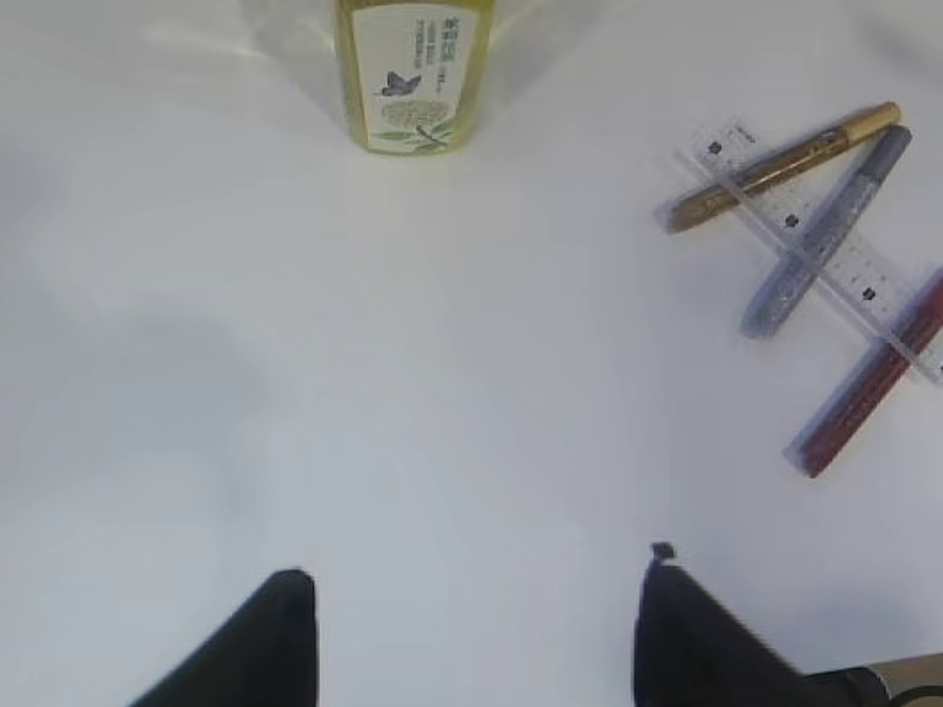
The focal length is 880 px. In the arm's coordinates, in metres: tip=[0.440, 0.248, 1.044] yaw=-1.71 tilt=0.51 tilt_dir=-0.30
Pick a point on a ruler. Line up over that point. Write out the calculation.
Ruler: at (872, 286)
Spot straight below the gripper: (413, 549)
Gap right in the image ≈ 0.221 m
Gap up in the image ≈ 0.130 m
Image right, in the arm's axes = (cos(yaw), sin(yaw)) = (cos(-1.71), sin(-1.71)) = (-0.139, -0.990)
Image up, in the arm's axes = (-sin(yaw), cos(yaw)) = (0.990, -0.139)
Move = gap right × image right + gap up × image up = 0.221 × (-0.139, -0.990) + 0.130 × (0.990, -0.139) = (0.098, -0.237) m
Target = tip + move = (0.440, 0.248) + (0.098, -0.237) = (0.538, 0.011) m
Length of the move = √(0.098² + (-0.237)²) = 0.256 m
Lined up already (within 0.02 m)? 0.256 ≥ 0.02, so no
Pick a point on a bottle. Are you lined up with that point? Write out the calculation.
Bottle: at (411, 58)
Spot straight below the gripper: (413, 549)
Gap right in the image ≈ -0.008 m
Gap up in the image ≈ 0.185 m
Image right, in the arm's axes = (cos(yaw), sin(yaw)) = (cos(-1.71), sin(-1.71)) = (-0.139, -0.990)
Image up, in the arm's axes = (-sin(yaw), cos(yaw)) = (0.990, -0.139)
Move = gap right × image right + gap up × image up = -0.008 × (-0.139, -0.990) + 0.185 × (0.990, -0.139) = (0.184, -0.018) m
Target = tip + move = (0.440, 0.248) + (0.184, -0.018) = (0.624, 0.230) m
Length of the move = √(0.184² + (-0.018)²) = 0.185 m
Lined up (within 0.02 m)? 0.185 ≥ 0.02, so no
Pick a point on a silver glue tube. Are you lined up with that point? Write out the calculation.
Silver glue tube: at (792, 281)
Spot straight below the gripper: (413, 549)
Gap right in the image ≈ 0.179 m
Gap up in the image ≈ 0.130 m
Image right, in the arm's axes = (cos(yaw), sin(yaw)) = (cos(-1.71), sin(-1.71)) = (-0.139, -0.990)
Image up, in the arm's axes = (-sin(yaw), cos(yaw)) = (0.990, -0.139)
Move = gap right × image right + gap up × image up = 0.179 × (-0.139, -0.990) + 0.130 × (0.990, -0.139) = (0.104, -0.195) m
Target = tip + move = (0.440, 0.248) + (0.104, -0.195) = (0.544, 0.053) m
Length of the move = √(0.104² + (-0.195)²) = 0.221 m
Lined up (within 0.02 m)? 0.221 ≥ 0.02, so no
